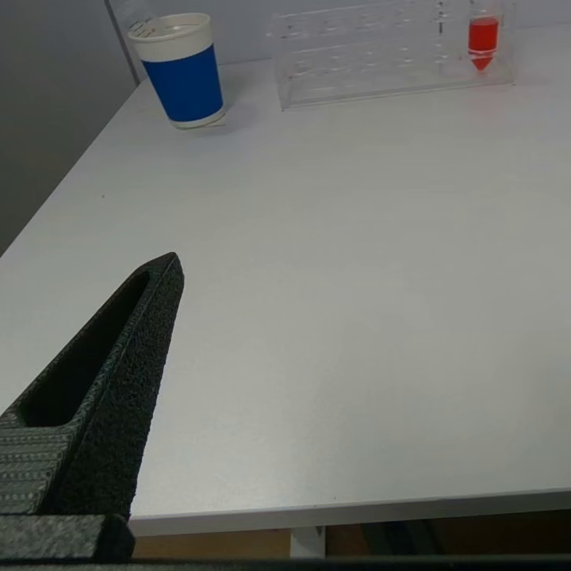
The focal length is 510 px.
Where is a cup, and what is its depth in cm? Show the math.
Pixel: (171, 38)
Opposite edges: (148, 76), (216, 66)
Size in pixels = sqrt((216 - 148)^2 + (76 - 66)^2) = 69 px
Real size ≈ 6.7 cm
Depth = focal length * real size / size in pixels = 510 * 6.7 / 69 = 49.5 cm
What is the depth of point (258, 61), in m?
0.679
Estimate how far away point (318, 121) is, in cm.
50.4
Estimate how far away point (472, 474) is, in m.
0.218
